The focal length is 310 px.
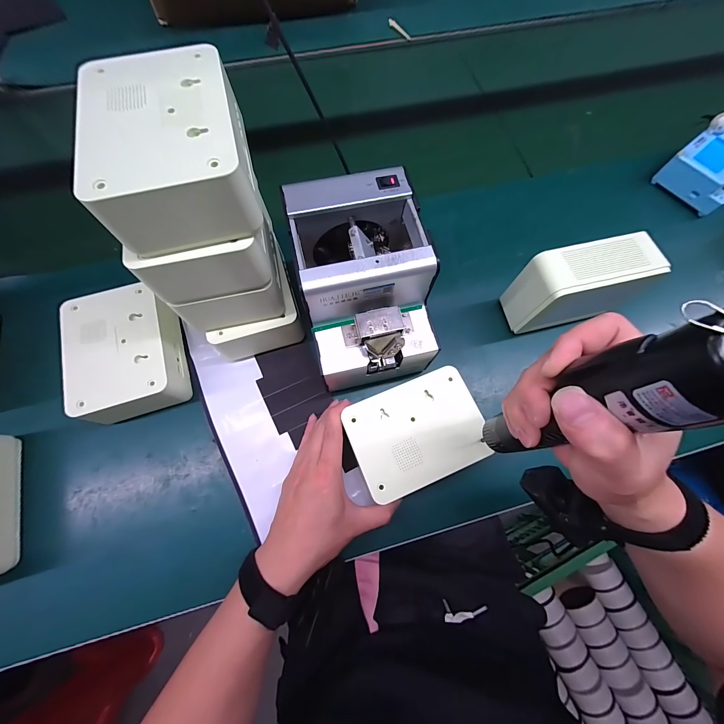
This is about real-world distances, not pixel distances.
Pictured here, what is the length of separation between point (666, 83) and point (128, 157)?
0.969 meters

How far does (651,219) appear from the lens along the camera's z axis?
0.479 meters

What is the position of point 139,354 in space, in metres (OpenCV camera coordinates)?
(-0.241, -0.008, 0.334)

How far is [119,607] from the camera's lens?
12.05 inches

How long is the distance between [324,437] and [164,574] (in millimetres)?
214

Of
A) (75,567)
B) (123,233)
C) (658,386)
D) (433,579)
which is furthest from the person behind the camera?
(433,579)

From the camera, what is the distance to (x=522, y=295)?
1.224 ft

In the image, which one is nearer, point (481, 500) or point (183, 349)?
point (481, 500)

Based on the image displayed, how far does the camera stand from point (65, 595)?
31.1 centimetres

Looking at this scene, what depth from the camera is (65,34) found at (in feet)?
1.975

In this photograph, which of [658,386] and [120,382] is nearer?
[658,386]

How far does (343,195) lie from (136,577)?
0.437 m

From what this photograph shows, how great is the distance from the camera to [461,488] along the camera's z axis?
0.350 metres

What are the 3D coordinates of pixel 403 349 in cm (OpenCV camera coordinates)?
(4.3, -1.3, 31.8)

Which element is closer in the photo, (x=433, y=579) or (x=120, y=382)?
(x=120, y=382)

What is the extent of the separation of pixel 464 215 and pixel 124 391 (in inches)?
20.18

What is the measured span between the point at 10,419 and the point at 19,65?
0.680 meters

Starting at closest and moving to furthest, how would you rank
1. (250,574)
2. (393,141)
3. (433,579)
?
(250,574)
(433,579)
(393,141)

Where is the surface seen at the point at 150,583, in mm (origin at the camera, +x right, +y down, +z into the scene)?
(-214, 224, 312)

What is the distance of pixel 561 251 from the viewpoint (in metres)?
0.335

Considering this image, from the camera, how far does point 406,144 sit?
1.725 ft

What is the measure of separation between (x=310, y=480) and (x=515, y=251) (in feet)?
1.402

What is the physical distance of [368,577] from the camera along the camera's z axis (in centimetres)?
38.1
